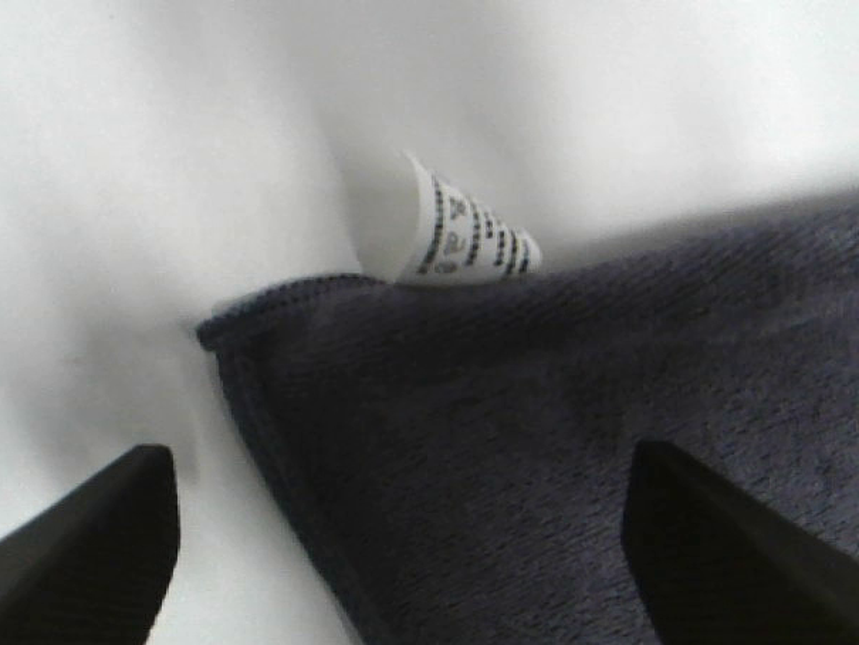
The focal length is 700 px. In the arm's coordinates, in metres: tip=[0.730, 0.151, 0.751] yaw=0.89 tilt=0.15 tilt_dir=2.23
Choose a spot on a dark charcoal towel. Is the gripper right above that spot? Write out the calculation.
Dark charcoal towel: at (440, 436)
Where the gripper would land: (396, 448)
Gap right in the image ≈ 0.009 m
Gap up in the image ≈ 0.002 m
Image right, in the arm's axes = (cos(yaw), sin(yaw)) = (cos(0.89), sin(0.89)) = (0.629, 0.777)
Image up, in the arm's axes = (-sin(yaw), cos(yaw)) = (-0.777, 0.629)
Move = gap right × image right + gap up × image up = 0.009 × (0.629, 0.777) + 0.002 × (-0.777, 0.629) = (0.004, 0.008) m
Goal = tip + move = (0.730, 0.151) + (0.004, 0.008) = (0.734, 0.159) m
Distance to move = √(0.004² + 0.008²) = 0.009 m
Lined up (within 0.02 m)? 0.009 < 0.02, so yes
